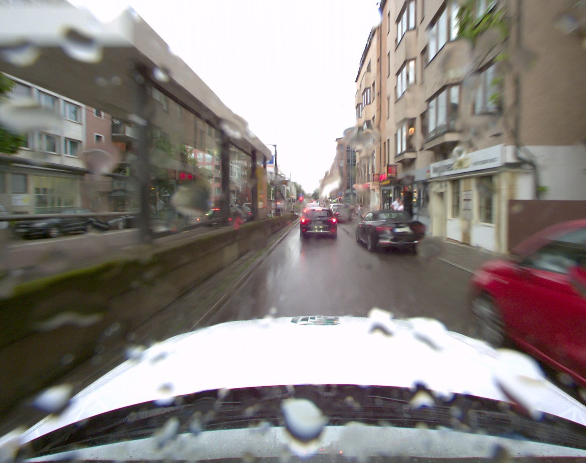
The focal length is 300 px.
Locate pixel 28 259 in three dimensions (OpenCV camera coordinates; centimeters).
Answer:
(-271, 26, 326)

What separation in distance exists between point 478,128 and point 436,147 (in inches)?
122

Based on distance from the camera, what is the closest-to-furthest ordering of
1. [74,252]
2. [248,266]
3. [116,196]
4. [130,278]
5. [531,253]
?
[531,253] < [130,278] < [74,252] < [248,266] < [116,196]

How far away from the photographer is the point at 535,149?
26.2ft

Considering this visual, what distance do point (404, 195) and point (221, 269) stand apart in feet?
46.9

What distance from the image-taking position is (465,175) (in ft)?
32.9

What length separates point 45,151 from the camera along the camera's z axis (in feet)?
78.3

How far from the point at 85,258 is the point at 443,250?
9498 millimetres

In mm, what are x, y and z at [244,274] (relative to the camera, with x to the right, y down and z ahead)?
(-1023, 899, 6584)

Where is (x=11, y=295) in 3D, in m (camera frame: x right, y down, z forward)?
(-1.84, 0.40, 2.11)

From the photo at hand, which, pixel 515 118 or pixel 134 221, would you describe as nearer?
pixel 134 221

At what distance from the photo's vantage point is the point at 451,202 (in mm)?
11732

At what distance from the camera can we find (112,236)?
5.68 meters

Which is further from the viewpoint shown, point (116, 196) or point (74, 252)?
point (116, 196)

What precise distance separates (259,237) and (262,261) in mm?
3373

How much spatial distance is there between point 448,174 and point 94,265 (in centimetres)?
1226

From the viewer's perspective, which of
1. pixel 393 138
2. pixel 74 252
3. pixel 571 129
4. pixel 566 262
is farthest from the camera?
pixel 393 138

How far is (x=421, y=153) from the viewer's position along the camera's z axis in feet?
48.2

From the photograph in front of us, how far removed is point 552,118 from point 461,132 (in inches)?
112

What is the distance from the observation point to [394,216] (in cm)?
923

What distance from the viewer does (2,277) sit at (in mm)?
2488

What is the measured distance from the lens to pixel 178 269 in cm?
473

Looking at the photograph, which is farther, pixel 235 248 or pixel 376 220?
pixel 376 220
